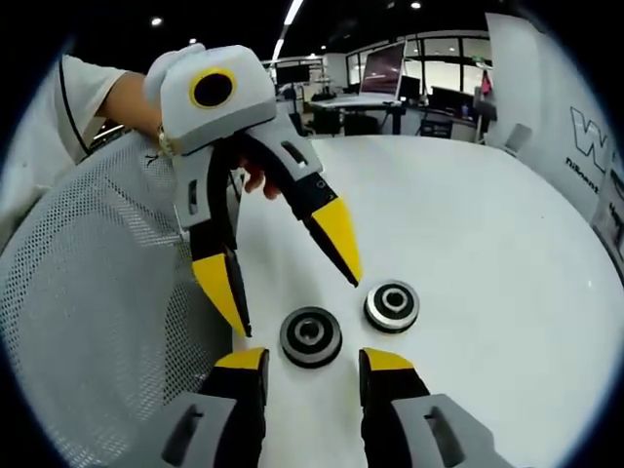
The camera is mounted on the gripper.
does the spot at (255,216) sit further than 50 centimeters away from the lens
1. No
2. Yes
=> 1.
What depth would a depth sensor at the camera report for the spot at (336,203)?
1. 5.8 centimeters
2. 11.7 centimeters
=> 2.
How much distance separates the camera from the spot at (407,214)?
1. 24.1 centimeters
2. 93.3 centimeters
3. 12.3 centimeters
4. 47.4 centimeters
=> 1.
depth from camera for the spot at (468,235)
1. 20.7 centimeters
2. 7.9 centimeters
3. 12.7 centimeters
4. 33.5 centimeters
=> 1.
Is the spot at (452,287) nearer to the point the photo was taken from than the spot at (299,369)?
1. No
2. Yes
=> 1.
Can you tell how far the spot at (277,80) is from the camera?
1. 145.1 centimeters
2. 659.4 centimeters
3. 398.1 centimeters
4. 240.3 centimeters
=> 4.
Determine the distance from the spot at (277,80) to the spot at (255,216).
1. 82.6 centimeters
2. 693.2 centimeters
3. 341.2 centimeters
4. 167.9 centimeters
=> 3.
